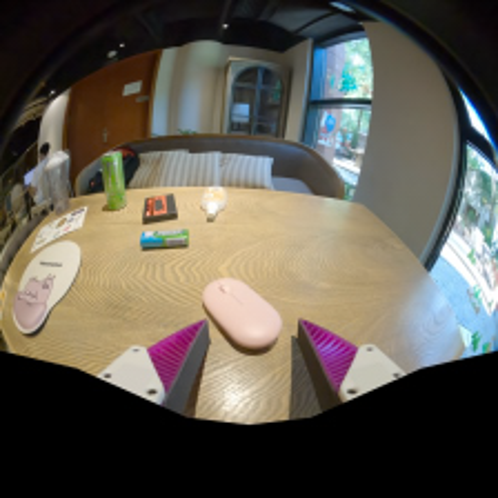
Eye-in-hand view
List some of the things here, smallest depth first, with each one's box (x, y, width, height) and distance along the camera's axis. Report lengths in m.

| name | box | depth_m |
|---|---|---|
| pink computer mouse | [202, 278, 80, 71] | 0.214 |
| green battery pack | [140, 229, 49, 20] | 0.305 |
| green can | [100, 151, 27, 60] | 0.340 |
| clear plastic bottle | [202, 187, 25, 35] | 0.437 |
| striped pillow | [160, 151, 62, 36] | 1.109 |
| striped pillow | [222, 153, 51, 36] | 1.139 |
| striped pillow | [129, 149, 60, 40] | 1.154 |
| curved sofa | [76, 133, 269, 65] | 1.337 |
| glass door cabinet | [222, 60, 65, 78] | 1.845 |

